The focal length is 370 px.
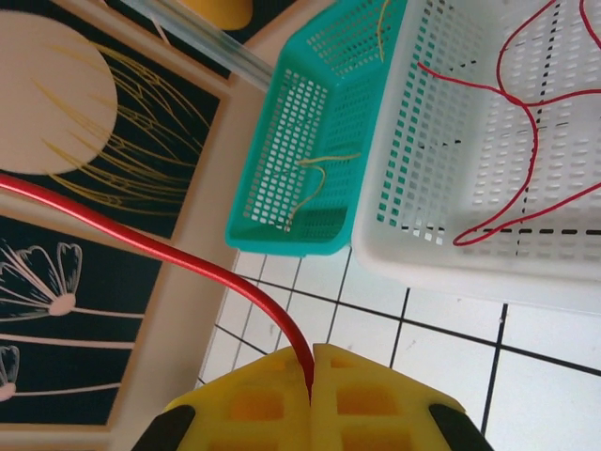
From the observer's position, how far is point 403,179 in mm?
346

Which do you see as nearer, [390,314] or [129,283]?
[390,314]

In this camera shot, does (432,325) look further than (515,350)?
Yes

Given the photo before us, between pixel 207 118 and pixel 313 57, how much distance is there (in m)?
0.270

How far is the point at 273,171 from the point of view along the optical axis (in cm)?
57.0

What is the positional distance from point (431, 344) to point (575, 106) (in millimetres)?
243

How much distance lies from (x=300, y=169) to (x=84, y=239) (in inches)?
15.36

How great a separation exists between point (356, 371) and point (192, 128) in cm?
73.7

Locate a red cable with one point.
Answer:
(186,259)

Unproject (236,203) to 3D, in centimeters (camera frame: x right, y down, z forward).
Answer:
(-9.4, -3.8, 54.3)

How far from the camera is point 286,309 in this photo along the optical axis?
544 mm

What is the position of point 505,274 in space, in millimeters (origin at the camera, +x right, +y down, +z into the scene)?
(121, 27, 217)

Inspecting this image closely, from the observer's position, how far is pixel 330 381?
0.234ft

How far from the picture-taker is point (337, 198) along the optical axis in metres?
0.526

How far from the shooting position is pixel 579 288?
186 mm

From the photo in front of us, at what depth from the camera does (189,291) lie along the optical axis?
0.738m

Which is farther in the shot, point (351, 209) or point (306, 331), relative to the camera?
point (306, 331)

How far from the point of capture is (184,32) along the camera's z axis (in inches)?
27.82
